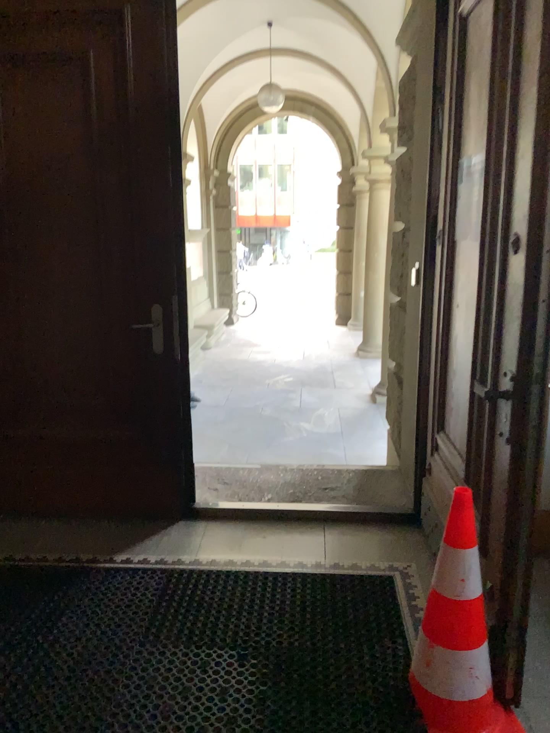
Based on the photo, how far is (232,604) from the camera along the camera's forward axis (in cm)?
247

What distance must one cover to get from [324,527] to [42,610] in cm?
137

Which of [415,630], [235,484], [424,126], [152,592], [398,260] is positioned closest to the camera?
[415,630]

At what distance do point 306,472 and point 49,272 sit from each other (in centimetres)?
187

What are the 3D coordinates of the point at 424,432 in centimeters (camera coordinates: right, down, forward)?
(74, 36, 299)

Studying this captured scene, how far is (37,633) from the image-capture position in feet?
7.50

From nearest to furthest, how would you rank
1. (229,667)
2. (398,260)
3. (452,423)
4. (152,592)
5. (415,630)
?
(415,630), (229,667), (452,423), (152,592), (398,260)

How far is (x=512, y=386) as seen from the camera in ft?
5.79

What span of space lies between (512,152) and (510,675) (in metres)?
1.52

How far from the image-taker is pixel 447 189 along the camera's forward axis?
2.32m

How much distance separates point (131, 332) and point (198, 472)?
1119mm

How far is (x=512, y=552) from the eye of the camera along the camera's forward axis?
5.86ft

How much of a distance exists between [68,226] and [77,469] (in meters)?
1.24

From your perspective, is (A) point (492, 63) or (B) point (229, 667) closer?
(A) point (492, 63)

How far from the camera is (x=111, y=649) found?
2189 mm

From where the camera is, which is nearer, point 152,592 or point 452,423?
point 452,423

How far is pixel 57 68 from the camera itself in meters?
2.79

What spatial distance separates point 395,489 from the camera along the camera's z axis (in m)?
3.37

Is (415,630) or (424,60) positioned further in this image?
(424,60)

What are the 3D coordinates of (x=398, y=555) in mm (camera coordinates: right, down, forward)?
(572, 907, 2809)

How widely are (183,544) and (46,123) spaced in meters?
2.09

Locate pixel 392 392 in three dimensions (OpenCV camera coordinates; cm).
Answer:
(67, 19, 345)

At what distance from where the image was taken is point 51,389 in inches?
122
